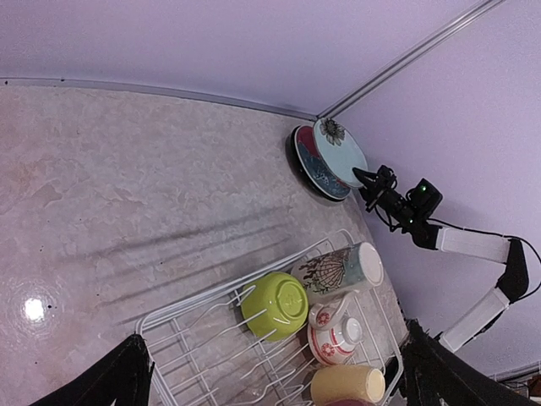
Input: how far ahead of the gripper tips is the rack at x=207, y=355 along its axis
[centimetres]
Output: ~17.9 centimeters
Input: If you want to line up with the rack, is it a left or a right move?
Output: Left
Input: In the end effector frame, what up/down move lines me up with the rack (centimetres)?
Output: Down 26.4 centimeters
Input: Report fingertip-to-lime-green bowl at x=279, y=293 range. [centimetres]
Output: ~32.5 centimeters
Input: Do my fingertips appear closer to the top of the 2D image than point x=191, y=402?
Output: Yes
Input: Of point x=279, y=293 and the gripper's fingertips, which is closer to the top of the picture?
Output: Point x=279, y=293
